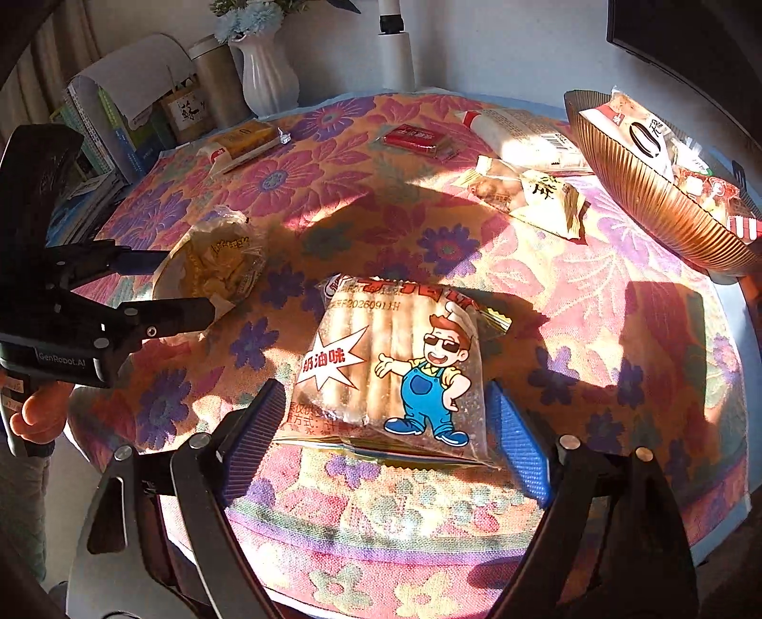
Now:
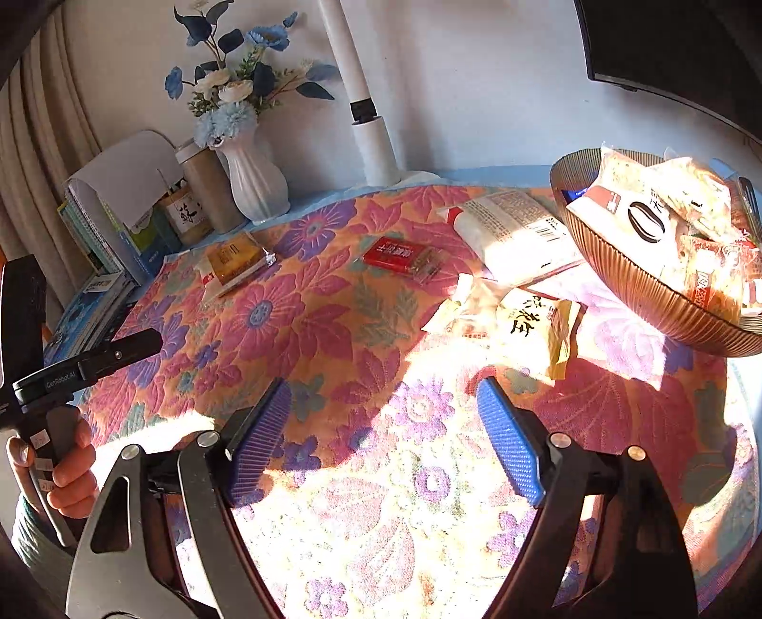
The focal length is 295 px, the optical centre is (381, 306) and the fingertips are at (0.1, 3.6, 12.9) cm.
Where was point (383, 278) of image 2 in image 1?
[403, 155]
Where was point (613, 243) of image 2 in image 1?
[620, 142]
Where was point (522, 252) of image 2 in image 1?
[535, 150]
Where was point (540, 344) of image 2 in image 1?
[558, 206]
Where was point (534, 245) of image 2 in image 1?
[545, 148]
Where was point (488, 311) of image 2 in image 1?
[511, 177]
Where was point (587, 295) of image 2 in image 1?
[589, 197]
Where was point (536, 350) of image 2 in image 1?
[554, 211]
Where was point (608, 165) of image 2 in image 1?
[616, 98]
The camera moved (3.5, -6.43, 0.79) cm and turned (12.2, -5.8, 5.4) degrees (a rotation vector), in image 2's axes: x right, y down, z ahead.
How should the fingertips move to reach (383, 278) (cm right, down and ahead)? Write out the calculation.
Match in image 1: (403, 155)
Lens distortion: too large to triangulate
Depth by eye ≈ 26.8 cm
Right of the camera = (x − centre x) × depth ÷ focal length = (383 − 381) × 26.8 ÷ 295 = 0.2 cm
Down from the camera = (y − centre y) × depth ÷ focal length = (278 − 306) × 26.8 ÷ 295 = -2.5 cm
From the fingertips = (right, down, depth) − fingertips = (0.2, -2.5, 26.8) − (0.1, 3.6, 12.9) = (0.1, -6.1, 13.9) cm
Would closing now pinch that exact spot? no
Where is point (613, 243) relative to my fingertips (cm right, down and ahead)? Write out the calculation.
Match in image 1: (620, 142)
Lens distortion: too large to triangulate
Depth by eye ≈ 12.5 cm
Right of the camera ≈ 13.1 cm
Down from the camera ≈ -3.5 cm
From the fingertips = (right, down, depth) − fingertips = (13.1, -3.5, 12.5) − (0.1, 3.6, 12.9) = (13.0, -7.1, -0.4) cm
Would closing now pinch that exact spot? no
